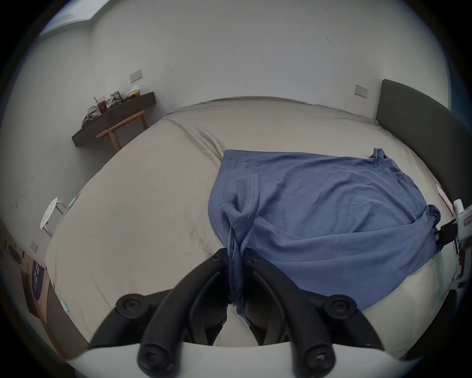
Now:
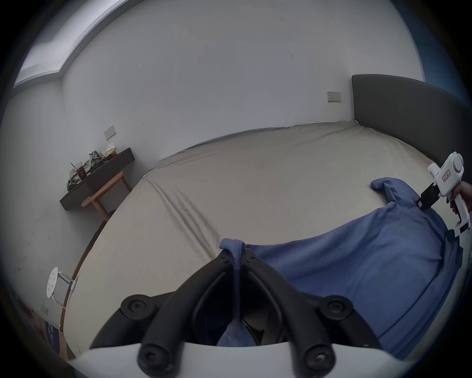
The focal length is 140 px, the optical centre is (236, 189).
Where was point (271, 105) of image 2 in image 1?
[299, 80]
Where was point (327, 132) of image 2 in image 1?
[345, 117]
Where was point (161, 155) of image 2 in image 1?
[183, 103]
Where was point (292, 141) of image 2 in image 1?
[311, 113]
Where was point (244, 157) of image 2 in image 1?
[264, 113]
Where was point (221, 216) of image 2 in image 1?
[236, 144]
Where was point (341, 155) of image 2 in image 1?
[352, 134]
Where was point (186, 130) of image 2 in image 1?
[213, 84]
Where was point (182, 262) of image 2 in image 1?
[194, 169]
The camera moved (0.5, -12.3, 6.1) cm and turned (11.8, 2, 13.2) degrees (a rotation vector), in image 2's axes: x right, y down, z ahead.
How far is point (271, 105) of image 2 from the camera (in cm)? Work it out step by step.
Same point in image 1: (299, 80)
Lens distortion: too large to triangulate
Depth ≈ 98.7 cm
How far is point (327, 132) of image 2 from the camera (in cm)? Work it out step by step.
Same point in image 1: (345, 117)
Lens distortion: too large to triangulate
Depth ≈ 77.9 cm
